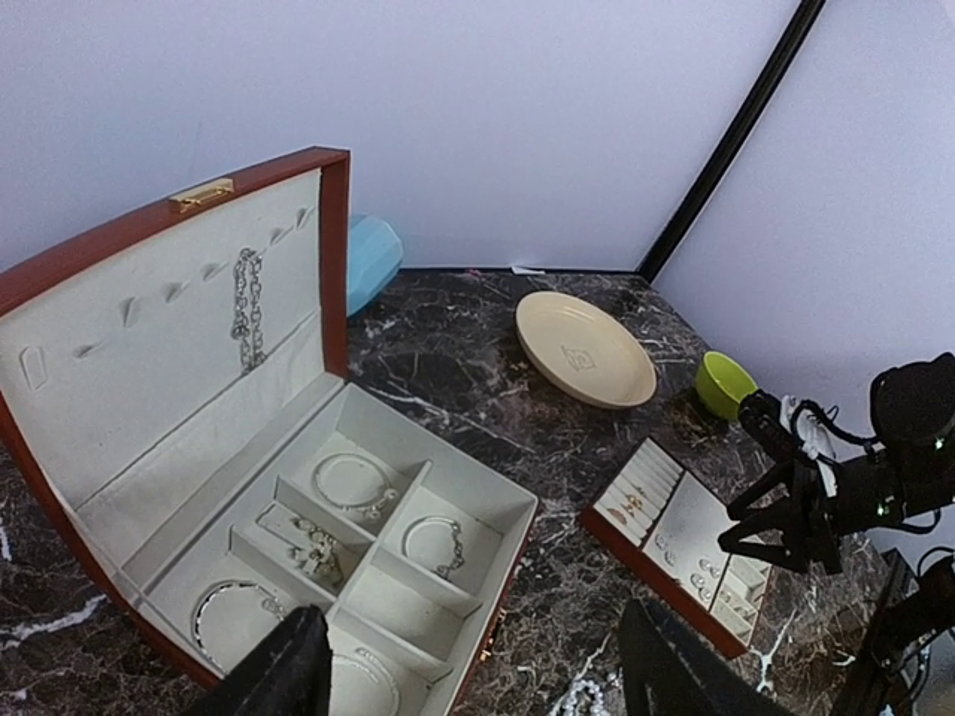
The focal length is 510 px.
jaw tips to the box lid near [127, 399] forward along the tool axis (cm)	11.3
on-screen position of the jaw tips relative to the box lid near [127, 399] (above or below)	below
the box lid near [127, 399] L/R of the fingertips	left
